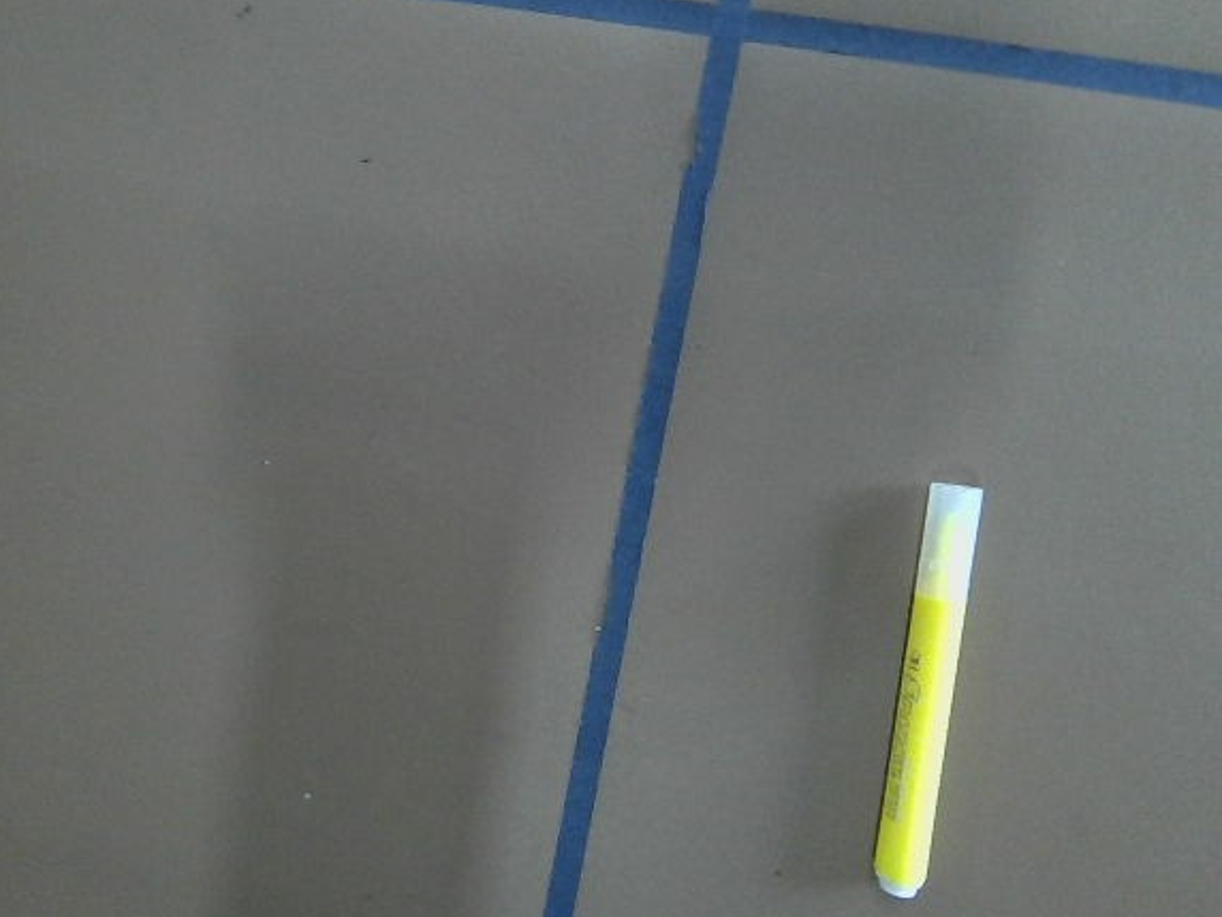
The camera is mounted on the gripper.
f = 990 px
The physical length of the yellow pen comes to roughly 5.3 inches.
